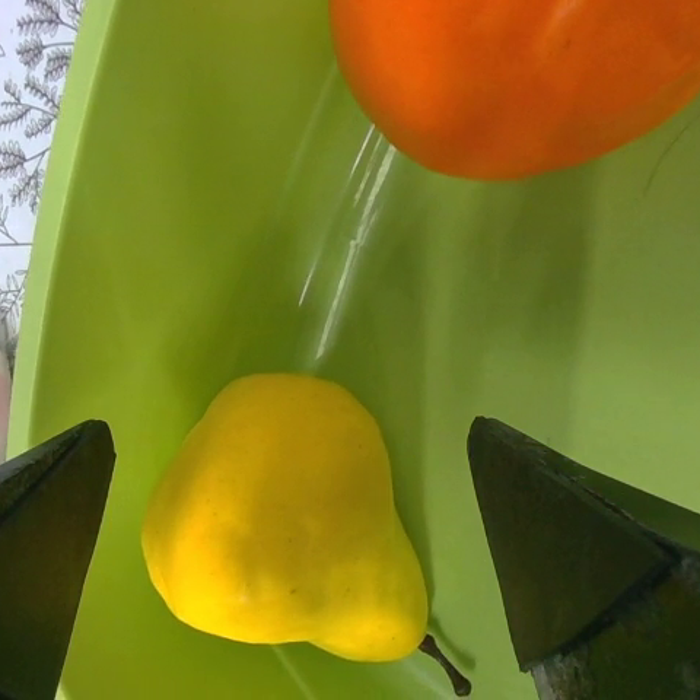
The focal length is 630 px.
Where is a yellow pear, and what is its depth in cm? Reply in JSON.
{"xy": [283, 511], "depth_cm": 13.9}
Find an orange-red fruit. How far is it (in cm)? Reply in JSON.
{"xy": [530, 75], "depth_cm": 10.5}
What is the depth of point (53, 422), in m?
0.153
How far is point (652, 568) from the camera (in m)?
0.073
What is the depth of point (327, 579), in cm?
14.5
